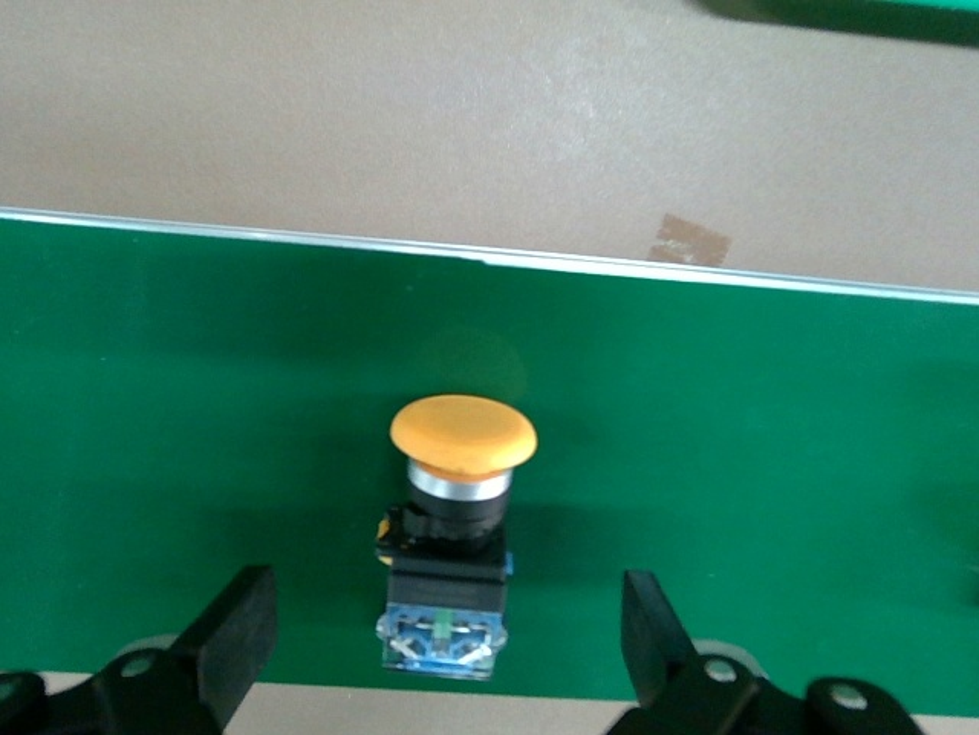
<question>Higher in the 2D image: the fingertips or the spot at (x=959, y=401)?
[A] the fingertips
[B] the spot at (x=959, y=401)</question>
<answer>[B] the spot at (x=959, y=401)</answer>
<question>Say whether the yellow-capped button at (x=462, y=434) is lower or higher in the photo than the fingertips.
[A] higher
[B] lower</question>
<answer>[A] higher</answer>
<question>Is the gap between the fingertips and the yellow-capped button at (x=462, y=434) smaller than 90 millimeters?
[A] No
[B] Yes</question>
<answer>[B] Yes</answer>
